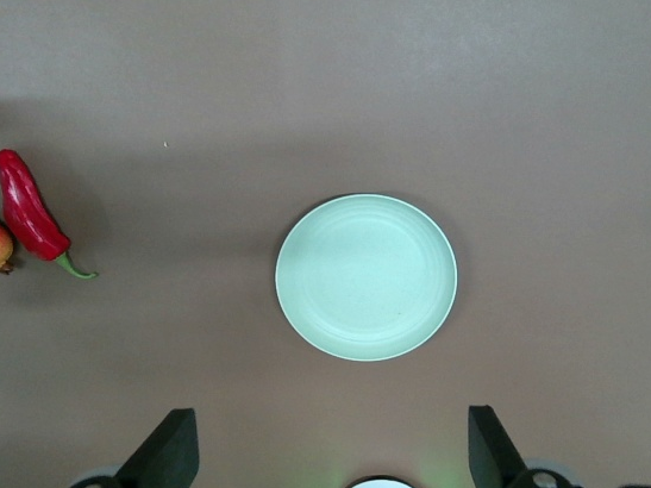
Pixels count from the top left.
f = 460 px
### How broad is the green plate (inches)? Tell me briefly. (Use "NOT_FOUND" if it's out of view.)
8.9 in

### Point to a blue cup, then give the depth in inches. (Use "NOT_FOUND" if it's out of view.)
NOT_FOUND

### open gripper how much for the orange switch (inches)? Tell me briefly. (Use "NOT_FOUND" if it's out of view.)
NOT_FOUND

